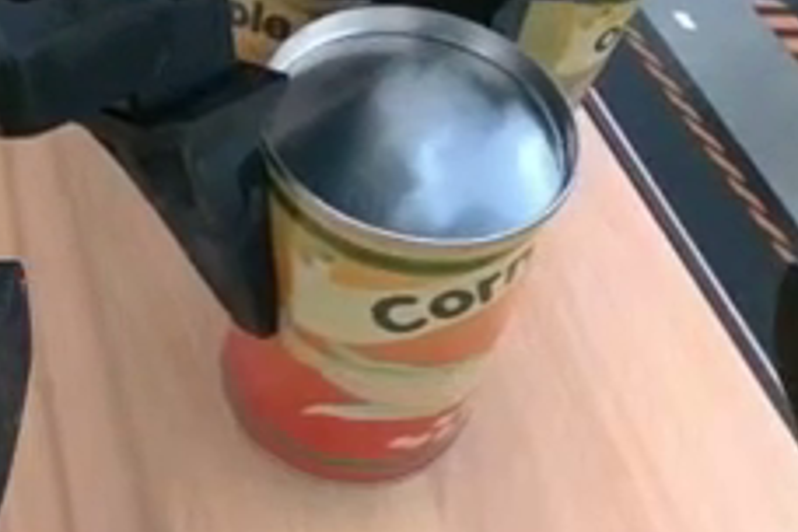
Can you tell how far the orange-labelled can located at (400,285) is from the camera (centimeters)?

About 23.4 cm from the camera.

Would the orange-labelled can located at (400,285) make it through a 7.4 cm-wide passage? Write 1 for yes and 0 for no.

1

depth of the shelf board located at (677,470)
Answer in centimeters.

33.2 cm, roughly.

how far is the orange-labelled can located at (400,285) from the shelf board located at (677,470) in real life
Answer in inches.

It's about 5.9 in.

